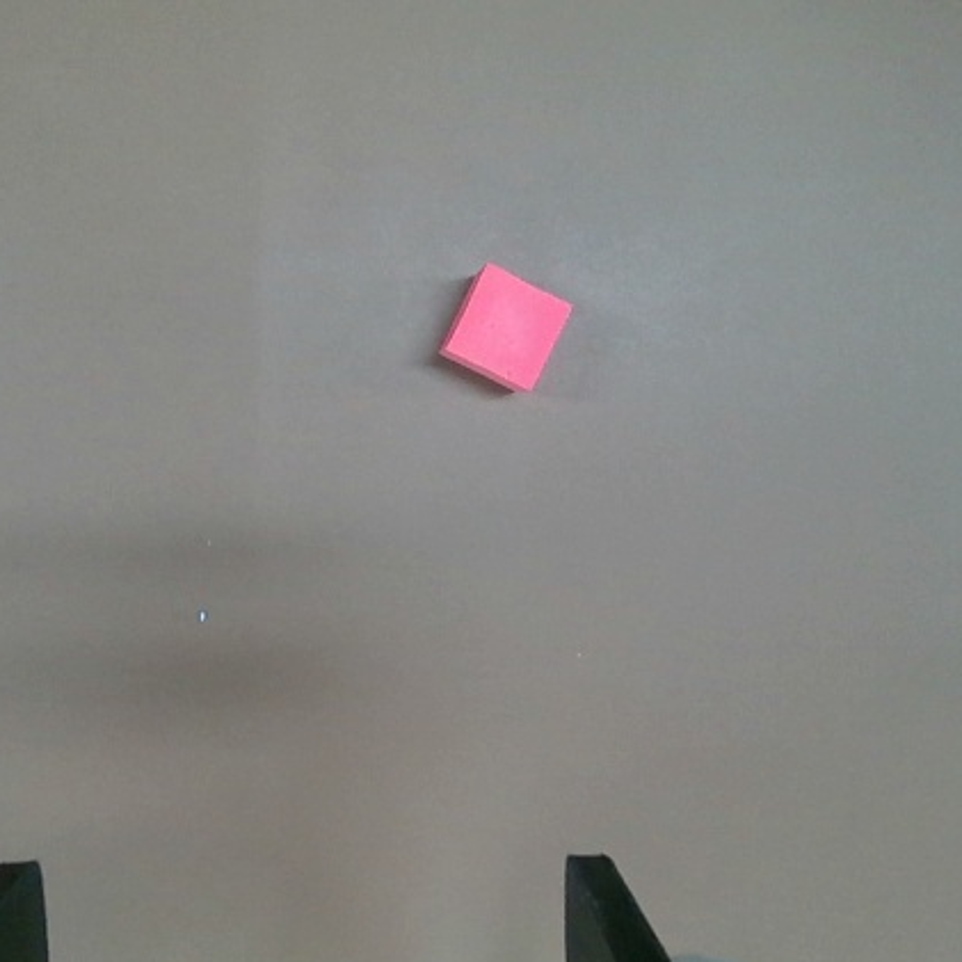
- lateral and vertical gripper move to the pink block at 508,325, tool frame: right: 105 millimeters, up: 155 millimeters
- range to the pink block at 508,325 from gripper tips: 450 millimeters
